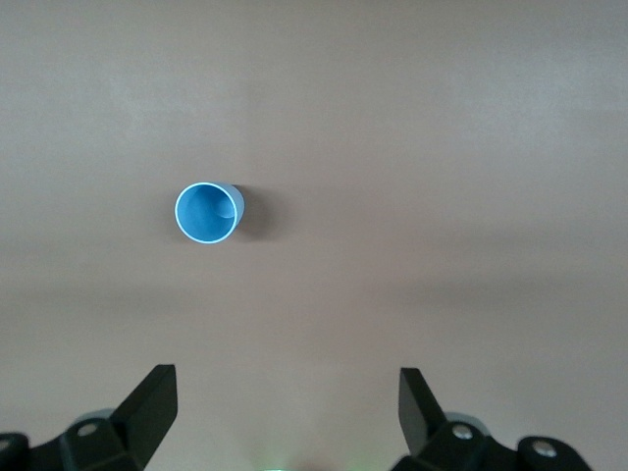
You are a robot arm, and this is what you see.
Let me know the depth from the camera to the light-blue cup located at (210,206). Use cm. 57.3 cm
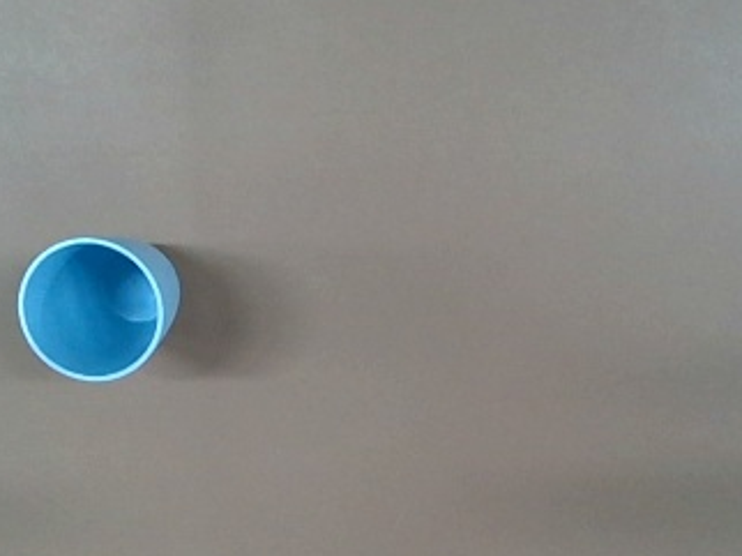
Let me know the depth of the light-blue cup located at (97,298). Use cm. 57.3 cm
